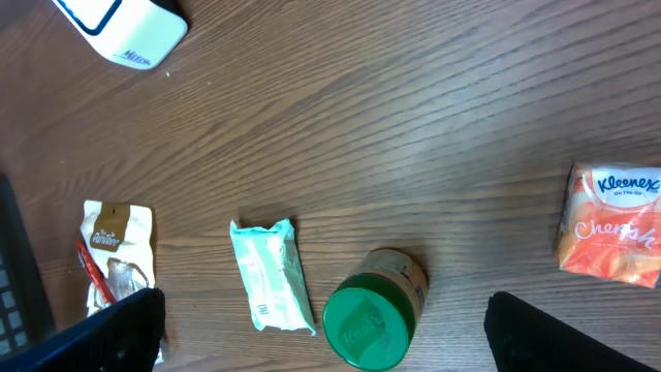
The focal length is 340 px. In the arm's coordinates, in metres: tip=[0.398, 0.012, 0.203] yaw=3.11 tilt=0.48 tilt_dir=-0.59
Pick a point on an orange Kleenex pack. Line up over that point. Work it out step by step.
Orange Kleenex pack: at (609, 242)
Where the gripper would land: (429, 185)
Error right in the image ≈ 0.118 m
Error up in the image ≈ -0.021 m
Image right, in the arm's axes = (cos(yaw), sin(yaw)) = (cos(3.11), sin(3.11)) = (-1.000, 0.032)
Image up, in the arm's axes = (-sin(yaw), cos(yaw)) = (-0.032, -1.000)
Move = error right * image right + error up * image up = 0.118 * (-1.000, 0.032) + (-0.021) * (-0.032, -1.000) = (-0.117, 0.025) m
Goal = tip + move = (0.398, 0.012) + (-0.117, 0.025) = (0.281, 0.037) m
Length of the move = sqrt((-0.117)^2 + 0.025^2) = 0.120 m
Lined up already (within 0.02 m)? 0.120 >= 0.02, so no
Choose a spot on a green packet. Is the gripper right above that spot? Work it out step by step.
Green packet: at (264, 247)
Where the gripper would land: (429, 185)
Error right in the image ≈ -0.150 m
Error up in the image ≈ -0.070 m
Image right, in the arm's axes = (cos(yaw), sin(yaw)) = (cos(3.11), sin(3.11)) = (-1.000, 0.032)
Image up, in the arm's axes = (-sin(yaw), cos(yaw)) = (-0.032, -1.000)
Move = error right * image right + error up * image up = -0.150 * (-1.000, 0.032) + (-0.070) * (-0.032, -1.000) = (0.152, 0.065) m
Goal = tip + move = (0.398, 0.012) + (0.152, 0.065) = (0.550, 0.077) m
Length of the move = sqrt(0.152^2 + 0.065^2) = 0.165 m
Lined up (within 0.02 m)? 0.165 >= 0.02, so no
